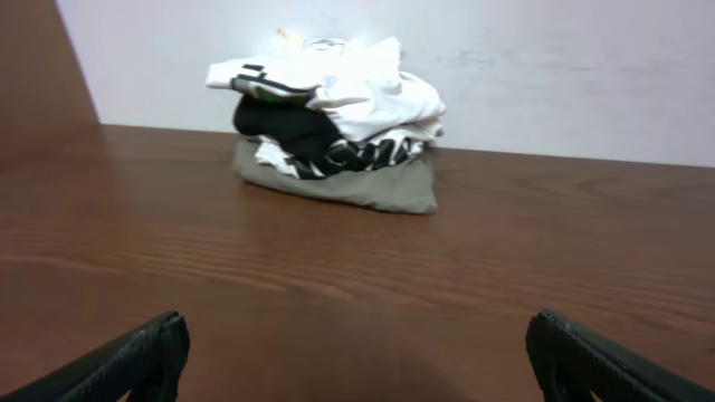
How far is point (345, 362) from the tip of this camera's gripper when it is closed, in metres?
0.196

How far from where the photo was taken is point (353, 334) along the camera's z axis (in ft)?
0.960

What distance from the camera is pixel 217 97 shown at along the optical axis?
612mm

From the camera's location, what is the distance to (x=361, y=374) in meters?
0.263

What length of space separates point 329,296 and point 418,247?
11.5cm

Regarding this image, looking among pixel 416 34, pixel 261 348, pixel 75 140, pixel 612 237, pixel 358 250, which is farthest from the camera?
pixel 75 140

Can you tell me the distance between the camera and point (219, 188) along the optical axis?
477 mm

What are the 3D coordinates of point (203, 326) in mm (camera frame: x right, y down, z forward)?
(-127, 101, 293)

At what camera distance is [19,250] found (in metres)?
0.362

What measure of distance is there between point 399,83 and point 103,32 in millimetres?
496

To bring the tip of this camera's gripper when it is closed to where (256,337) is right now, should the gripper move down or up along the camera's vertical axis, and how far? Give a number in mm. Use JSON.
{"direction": "down", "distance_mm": 74}

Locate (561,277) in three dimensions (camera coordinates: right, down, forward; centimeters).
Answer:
(19.9, 7.5, 35.7)

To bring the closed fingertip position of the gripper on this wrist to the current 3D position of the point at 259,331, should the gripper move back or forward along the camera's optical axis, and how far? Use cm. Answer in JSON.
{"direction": "forward", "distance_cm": 19.6}

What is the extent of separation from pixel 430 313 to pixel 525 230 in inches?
7.11

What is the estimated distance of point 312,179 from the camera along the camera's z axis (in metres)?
0.444

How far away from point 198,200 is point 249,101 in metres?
0.141

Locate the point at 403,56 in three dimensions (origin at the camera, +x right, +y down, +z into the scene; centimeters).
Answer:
(6.6, -21.8, 54.3)

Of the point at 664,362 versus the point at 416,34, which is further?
the point at 416,34

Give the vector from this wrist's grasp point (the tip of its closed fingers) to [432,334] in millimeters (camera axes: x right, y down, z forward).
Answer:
(60, 75, 200)

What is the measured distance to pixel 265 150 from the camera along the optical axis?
0.444m

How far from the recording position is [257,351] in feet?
0.905

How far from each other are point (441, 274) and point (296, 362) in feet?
0.529

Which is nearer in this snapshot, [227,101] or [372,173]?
[372,173]

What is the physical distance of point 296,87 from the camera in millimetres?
412

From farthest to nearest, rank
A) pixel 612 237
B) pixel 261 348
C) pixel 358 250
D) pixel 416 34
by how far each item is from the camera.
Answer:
pixel 416 34 → pixel 612 237 → pixel 358 250 → pixel 261 348

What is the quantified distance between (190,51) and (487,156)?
50.7 centimetres
